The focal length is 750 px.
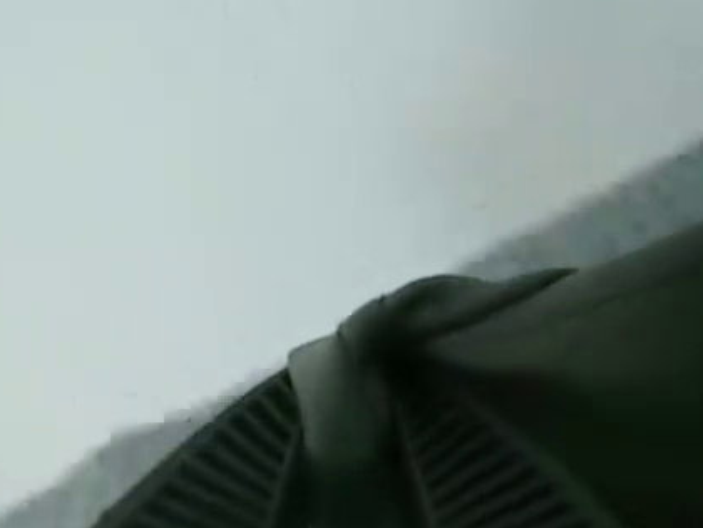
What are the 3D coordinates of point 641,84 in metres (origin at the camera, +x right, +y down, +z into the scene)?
(0.117, -0.072, 0.295)

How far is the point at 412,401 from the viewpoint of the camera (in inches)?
4.62

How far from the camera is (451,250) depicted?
324 mm

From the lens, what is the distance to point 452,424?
0.362ft

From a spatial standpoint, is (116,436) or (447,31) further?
(116,436)

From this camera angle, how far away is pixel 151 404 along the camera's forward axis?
1.124 feet

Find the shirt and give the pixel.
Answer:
[675, 384]

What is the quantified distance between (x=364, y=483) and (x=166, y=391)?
240 millimetres

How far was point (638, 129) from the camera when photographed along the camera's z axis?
11.86 inches

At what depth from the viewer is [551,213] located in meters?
0.306

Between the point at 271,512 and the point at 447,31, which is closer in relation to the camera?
the point at 271,512

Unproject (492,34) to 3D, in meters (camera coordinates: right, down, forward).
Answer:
(0.053, -0.086, 0.278)

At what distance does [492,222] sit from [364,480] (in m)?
0.216

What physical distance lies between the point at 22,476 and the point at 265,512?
0.297m

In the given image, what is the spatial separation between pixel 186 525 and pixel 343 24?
0.207m

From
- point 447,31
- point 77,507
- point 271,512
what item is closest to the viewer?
point 271,512

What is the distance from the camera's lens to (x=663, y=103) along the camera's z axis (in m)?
0.298

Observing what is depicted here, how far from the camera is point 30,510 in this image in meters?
0.353
